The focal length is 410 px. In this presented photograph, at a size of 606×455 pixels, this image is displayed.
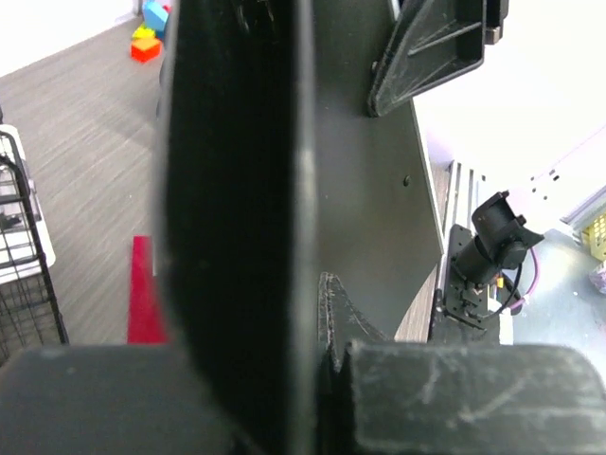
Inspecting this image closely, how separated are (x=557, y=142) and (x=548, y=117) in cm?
6.0

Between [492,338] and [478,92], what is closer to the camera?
[492,338]

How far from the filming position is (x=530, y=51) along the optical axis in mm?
688

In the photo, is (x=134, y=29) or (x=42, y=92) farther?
(x=134, y=29)

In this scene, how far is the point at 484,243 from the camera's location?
0.57 m

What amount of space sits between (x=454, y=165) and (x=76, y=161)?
2.292ft

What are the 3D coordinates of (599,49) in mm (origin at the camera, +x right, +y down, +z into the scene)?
(493, -295, 653)

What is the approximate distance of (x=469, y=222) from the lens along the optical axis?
2.450ft

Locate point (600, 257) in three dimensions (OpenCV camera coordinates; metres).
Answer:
(0.600, 0.060, 0.791)

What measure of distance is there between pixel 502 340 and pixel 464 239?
0.18 metres

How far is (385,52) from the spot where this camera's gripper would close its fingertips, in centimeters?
13.6

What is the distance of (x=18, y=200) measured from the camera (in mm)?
252

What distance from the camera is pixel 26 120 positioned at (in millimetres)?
569

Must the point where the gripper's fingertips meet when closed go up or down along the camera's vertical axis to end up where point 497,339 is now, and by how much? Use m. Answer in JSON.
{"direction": "down", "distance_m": 0.144}

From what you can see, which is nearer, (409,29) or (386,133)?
(409,29)

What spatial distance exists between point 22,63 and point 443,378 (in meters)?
0.79

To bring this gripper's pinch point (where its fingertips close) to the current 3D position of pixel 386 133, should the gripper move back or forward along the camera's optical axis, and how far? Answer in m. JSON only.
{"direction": "forward", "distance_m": 0.099}

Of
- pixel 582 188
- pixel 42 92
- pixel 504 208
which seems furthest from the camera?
pixel 42 92

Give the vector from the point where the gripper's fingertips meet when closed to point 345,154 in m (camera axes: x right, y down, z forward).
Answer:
(0.018, -0.055, 0.053)

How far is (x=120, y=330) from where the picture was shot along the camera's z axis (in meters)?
0.43

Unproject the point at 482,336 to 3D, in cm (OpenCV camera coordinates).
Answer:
(25.8, 15.6, 57.5)

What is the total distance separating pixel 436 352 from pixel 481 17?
0.809ft

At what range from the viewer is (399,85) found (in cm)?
22.5

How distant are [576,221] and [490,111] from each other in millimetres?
299

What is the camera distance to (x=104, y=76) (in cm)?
68.0

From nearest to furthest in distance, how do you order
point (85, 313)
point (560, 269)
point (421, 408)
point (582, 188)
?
point (421, 408) → point (85, 313) → point (582, 188) → point (560, 269)

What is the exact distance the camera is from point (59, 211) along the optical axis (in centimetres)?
49.4
